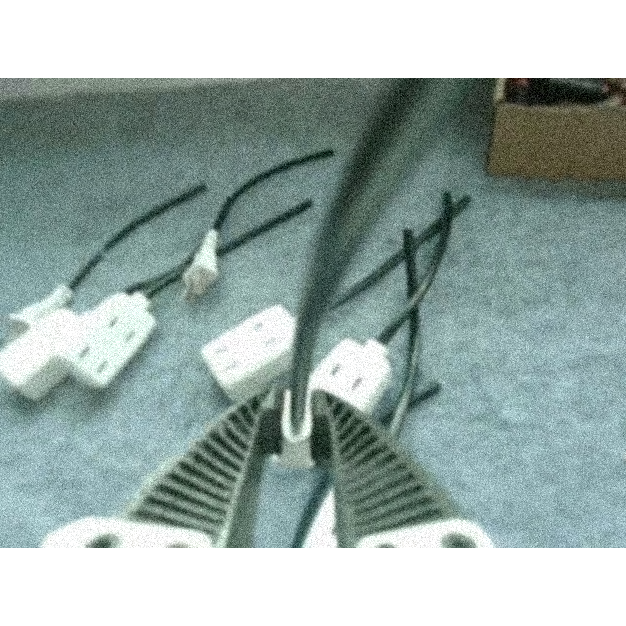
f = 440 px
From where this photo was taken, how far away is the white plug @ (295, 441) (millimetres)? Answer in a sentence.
The distance between the camera and the white plug @ (295, 441) comes out to 114 mm.

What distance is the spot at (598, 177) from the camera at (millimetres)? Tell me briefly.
The camera depth at the spot at (598, 177) is 272 mm.

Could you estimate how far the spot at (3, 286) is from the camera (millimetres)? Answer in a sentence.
From the viewpoint of this photo, the spot at (3, 286) is 309 mm away.

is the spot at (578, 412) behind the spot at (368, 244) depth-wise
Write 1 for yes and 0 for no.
0

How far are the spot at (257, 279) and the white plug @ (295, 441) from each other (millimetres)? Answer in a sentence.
The 3D distance between the spot at (257, 279) and the white plug @ (295, 441) comes to 172 mm.

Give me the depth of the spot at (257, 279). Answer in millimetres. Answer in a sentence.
Measured from the camera, the spot at (257, 279) is 273 mm away.

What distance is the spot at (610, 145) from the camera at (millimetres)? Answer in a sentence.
In this image, the depth of the spot at (610, 145) is roughly 251 mm.

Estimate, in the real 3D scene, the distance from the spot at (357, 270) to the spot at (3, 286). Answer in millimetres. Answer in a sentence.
The distance of the spot at (357, 270) from the spot at (3, 286) is about 249 mm.

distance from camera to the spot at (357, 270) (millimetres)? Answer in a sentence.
From the lens, the spot at (357, 270) is about 264 mm away.

